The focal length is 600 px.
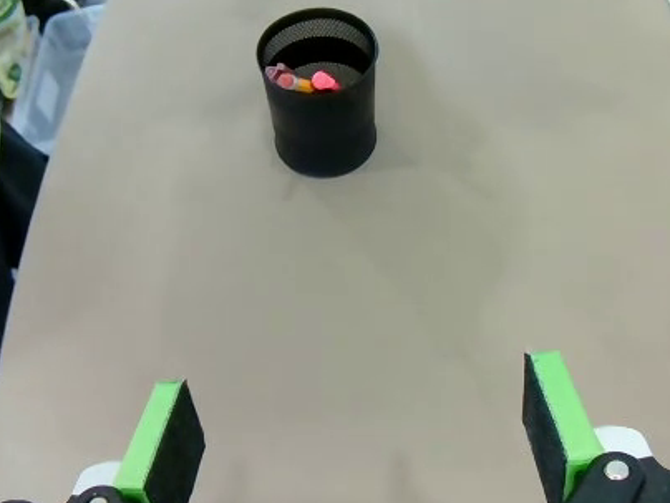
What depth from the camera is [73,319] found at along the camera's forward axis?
42.2 centimetres

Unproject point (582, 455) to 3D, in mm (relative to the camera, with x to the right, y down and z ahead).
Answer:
(45, 38, 101)

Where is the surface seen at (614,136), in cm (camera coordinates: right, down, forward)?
(23.6, -9.5, 46.4)

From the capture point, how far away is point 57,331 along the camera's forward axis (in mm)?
418

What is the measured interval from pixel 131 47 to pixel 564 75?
408mm

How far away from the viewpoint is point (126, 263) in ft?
1.440

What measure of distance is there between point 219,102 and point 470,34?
23.6 cm

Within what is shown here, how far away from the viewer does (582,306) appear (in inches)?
15.90

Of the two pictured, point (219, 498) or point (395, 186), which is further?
point (395, 186)

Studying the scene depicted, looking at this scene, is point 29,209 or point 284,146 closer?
point 284,146

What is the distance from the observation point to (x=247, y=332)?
41.1 centimetres

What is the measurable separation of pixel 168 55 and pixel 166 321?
0.260 metres

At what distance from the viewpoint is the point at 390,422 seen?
0.380 meters

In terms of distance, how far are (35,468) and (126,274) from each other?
0.161 metres

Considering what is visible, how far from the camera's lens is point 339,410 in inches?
15.16

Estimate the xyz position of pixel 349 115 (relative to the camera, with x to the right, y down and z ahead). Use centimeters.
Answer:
(0.9, -9.2, 40.1)

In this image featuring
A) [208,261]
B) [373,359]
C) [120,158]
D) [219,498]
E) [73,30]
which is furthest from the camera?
[73,30]

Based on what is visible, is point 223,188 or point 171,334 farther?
point 223,188

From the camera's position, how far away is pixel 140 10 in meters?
0.560

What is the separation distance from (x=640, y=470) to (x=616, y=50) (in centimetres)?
51.8

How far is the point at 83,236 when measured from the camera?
1.480 feet

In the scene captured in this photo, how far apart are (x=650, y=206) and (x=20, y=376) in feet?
1.657

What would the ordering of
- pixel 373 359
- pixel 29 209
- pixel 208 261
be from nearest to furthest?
pixel 373 359 → pixel 208 261 → pixel 29 209
